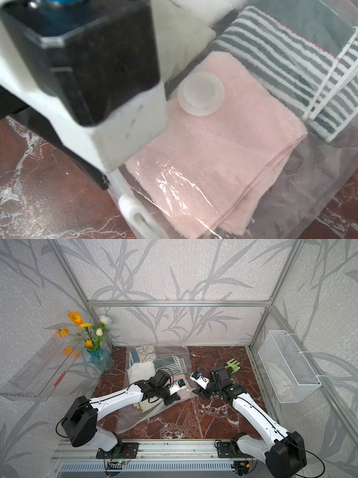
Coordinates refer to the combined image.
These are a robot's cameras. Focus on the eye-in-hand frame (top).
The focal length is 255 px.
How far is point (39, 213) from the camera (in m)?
0.28
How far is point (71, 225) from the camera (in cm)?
27.4
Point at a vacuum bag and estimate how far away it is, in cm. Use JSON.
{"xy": [328, 170], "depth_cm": 31.3}
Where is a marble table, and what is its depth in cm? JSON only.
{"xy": [41, 227], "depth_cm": 27.2}
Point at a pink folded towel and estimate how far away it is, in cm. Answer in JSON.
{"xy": [220, 151], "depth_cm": 27.4}
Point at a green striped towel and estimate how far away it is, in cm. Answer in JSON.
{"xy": [307, 70], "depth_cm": 33.3}
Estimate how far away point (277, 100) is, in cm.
30.4
